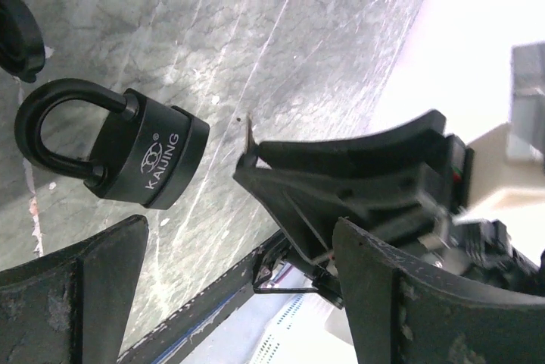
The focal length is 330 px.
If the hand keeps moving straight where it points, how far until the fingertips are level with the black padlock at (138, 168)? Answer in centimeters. 2.3cm
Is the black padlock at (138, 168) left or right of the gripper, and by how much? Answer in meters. 0.048m to the left
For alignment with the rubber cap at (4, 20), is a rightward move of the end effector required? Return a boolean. false
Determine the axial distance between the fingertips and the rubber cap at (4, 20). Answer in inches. 0.4in
